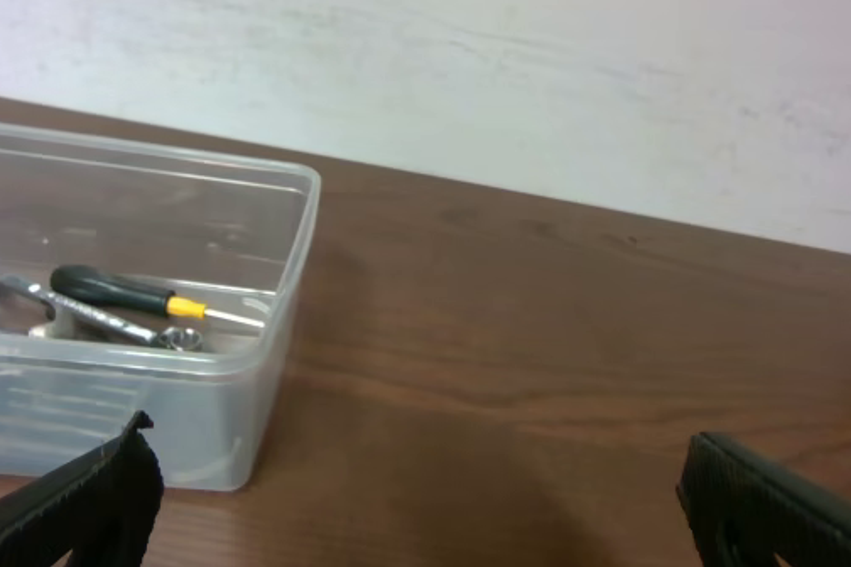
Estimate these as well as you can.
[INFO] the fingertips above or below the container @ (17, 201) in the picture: below
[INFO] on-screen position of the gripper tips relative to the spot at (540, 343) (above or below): below
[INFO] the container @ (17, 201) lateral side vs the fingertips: left
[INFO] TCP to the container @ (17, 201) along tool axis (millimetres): 282
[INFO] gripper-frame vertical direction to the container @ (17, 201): down
